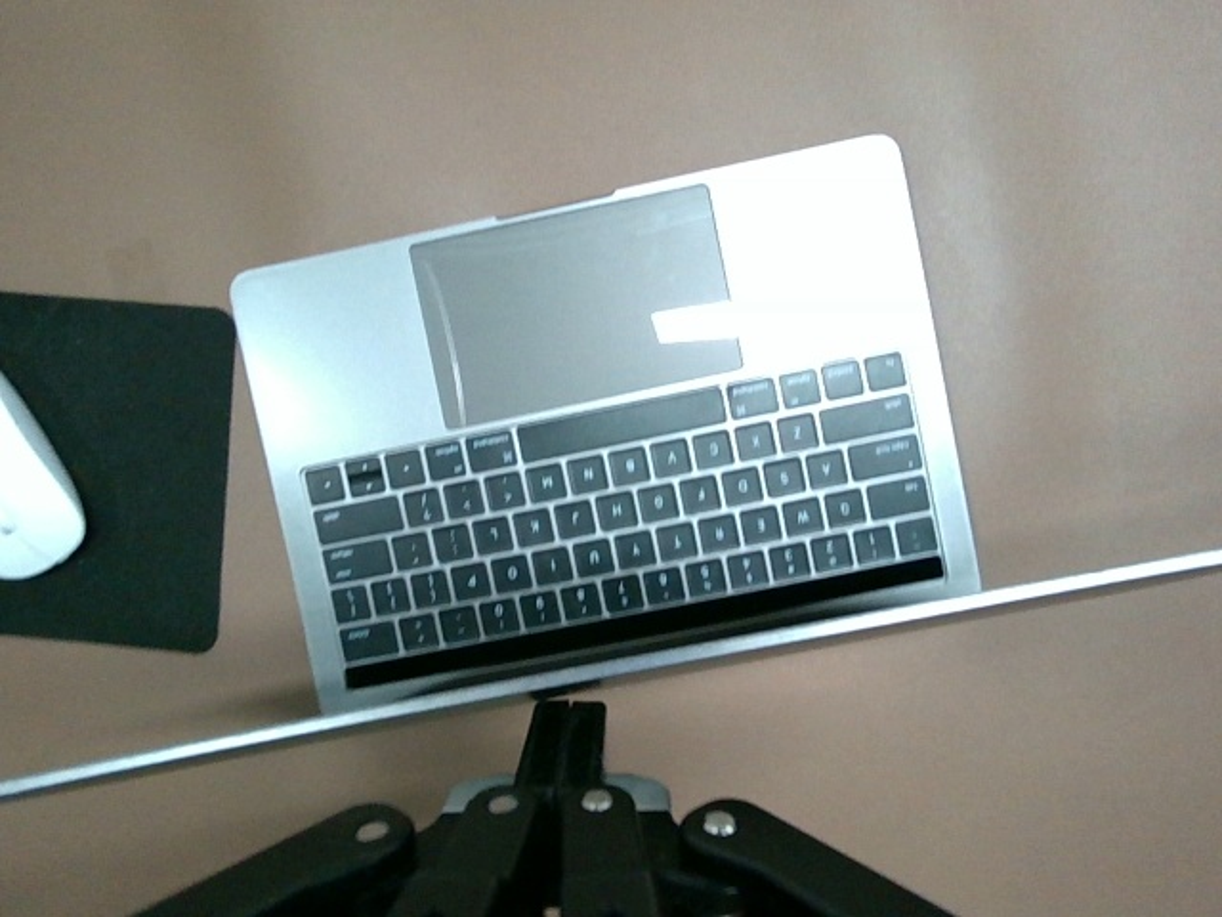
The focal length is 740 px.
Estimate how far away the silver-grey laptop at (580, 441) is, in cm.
33.2
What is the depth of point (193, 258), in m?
0.34
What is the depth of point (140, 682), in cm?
34.7
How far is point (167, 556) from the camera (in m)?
0.34
